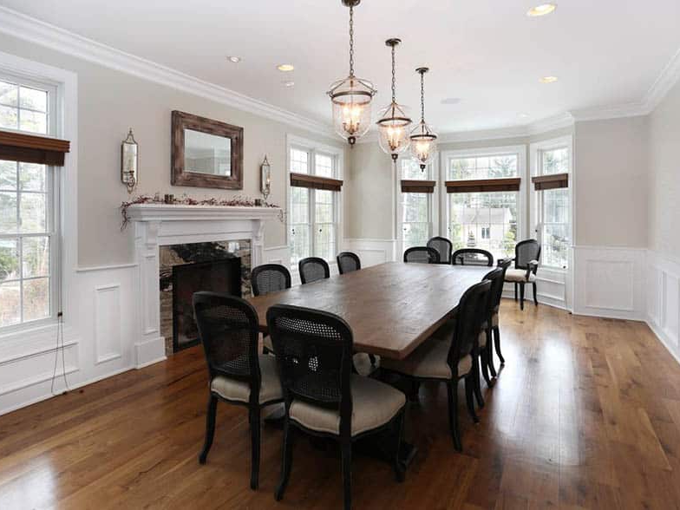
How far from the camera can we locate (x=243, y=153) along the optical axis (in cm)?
516

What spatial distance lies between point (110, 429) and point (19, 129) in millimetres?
2264

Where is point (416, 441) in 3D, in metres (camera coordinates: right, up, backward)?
(0.47, -1.13, -2.62)

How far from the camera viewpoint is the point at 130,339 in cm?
395

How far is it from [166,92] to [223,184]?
109cm

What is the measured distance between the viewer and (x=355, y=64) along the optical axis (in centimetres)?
402

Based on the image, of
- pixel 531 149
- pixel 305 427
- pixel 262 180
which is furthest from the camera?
pixel 531 149

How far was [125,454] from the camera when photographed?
2.49 m

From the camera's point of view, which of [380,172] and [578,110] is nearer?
[578,110]

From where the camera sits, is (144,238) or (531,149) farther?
(531,149)

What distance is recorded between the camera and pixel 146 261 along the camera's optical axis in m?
3.99

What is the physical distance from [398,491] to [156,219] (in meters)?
3.05

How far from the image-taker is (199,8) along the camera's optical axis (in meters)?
2.95

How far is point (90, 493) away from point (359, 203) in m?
5.98

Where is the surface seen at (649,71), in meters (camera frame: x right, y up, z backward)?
(3.05, 1.81, -4.24)

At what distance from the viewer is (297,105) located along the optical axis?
5469mm

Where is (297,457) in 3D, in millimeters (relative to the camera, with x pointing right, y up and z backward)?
(-242, -1142, -2441)

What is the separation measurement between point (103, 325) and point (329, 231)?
3999mm

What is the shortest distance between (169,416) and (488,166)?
616 centimetres

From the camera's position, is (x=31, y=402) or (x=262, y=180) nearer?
(x=31, y=402)

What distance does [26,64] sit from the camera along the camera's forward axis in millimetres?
3175

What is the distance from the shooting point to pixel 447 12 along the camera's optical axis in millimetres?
3010

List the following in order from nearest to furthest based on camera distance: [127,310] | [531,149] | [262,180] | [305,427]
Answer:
[305,427] → [127,310] → [262,180] → [531,149]
